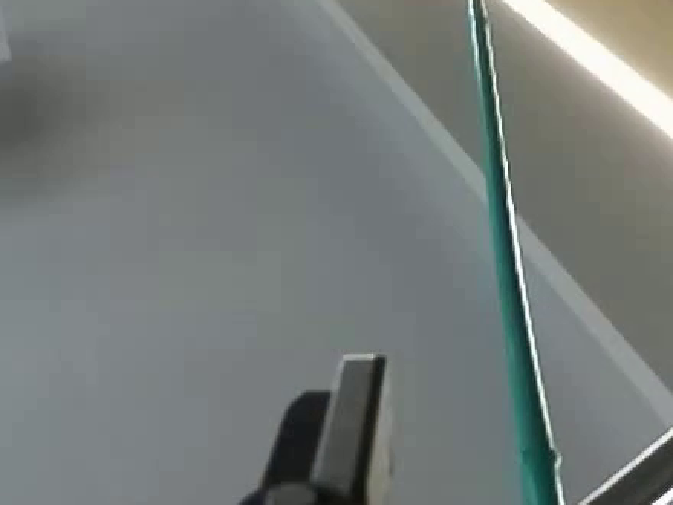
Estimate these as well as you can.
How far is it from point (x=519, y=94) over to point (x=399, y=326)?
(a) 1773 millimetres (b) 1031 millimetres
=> (b) 1031 millimetres
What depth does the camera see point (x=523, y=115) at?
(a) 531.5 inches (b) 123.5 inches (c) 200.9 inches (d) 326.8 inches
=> (b) 123.5 inches
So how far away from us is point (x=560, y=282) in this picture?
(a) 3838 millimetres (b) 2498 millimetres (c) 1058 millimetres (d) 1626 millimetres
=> (b) 2498 millimetres
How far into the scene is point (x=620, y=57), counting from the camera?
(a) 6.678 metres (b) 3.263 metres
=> (b) 3.263 metres
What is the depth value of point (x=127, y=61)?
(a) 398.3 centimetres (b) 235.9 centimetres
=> (a) 398.3 centimetres
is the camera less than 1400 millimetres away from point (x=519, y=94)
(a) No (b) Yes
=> (a) No
